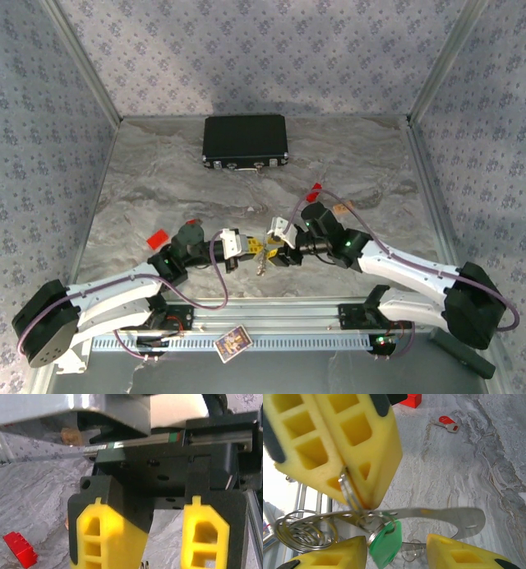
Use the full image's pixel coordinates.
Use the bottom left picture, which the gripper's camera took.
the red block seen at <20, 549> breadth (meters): 0.027
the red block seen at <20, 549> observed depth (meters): 0.350
